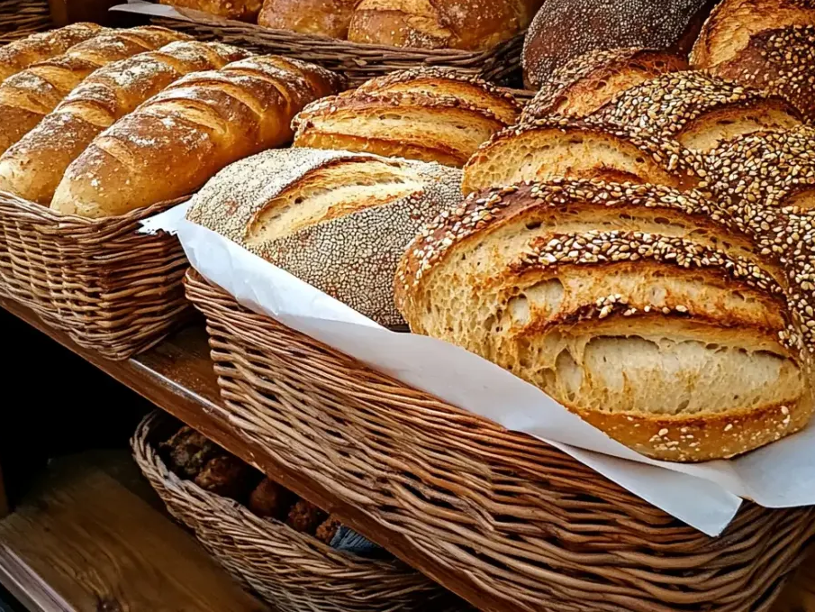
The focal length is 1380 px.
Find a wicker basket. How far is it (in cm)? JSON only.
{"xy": [357, 53], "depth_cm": 135.8}
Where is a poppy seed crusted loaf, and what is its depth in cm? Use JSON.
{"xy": [627, 1], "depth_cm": 125.8}
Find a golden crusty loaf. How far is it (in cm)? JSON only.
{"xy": [620, 312], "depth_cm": 89.4}
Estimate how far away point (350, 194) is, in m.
1.092
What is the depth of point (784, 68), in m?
1.117
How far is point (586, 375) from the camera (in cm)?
89.9
